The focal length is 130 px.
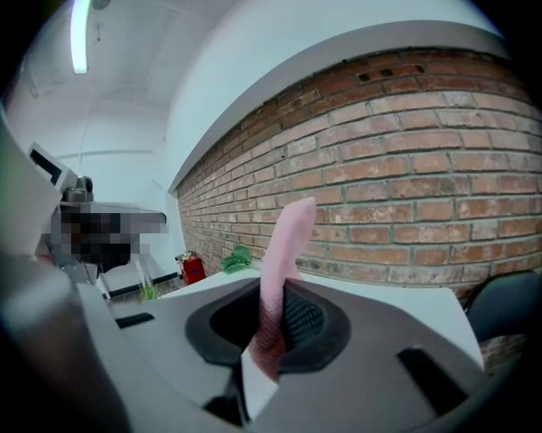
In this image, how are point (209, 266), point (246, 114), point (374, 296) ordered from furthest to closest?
point (209, 266), point (246, 114), point (374, 296)

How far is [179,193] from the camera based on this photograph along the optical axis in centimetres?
160.4

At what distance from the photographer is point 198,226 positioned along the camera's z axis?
1134 mm

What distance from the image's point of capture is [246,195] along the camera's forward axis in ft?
1.977

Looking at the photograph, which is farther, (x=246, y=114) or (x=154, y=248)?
(x=154, y=248)

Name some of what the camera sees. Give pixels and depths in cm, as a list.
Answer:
- pink cloth (280, 262): 9.3 cm

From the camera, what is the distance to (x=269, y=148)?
479 millimetres

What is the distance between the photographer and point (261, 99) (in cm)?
39.2

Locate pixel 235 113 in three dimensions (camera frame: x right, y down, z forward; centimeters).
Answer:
(-15.7, -42.9, 45.3)

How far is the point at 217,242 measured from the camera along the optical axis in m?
0.892

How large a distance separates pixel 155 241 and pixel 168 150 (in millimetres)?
1347

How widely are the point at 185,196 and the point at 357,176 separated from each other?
66.45 inches

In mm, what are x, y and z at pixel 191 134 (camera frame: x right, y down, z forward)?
(-519, -514, 672)

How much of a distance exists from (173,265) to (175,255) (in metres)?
0.190

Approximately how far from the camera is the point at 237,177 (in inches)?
24.97

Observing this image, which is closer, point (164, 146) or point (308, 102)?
point (308, 102)

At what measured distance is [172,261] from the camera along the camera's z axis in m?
1.684

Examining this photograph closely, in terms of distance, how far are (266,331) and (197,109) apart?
101.0 centimetres
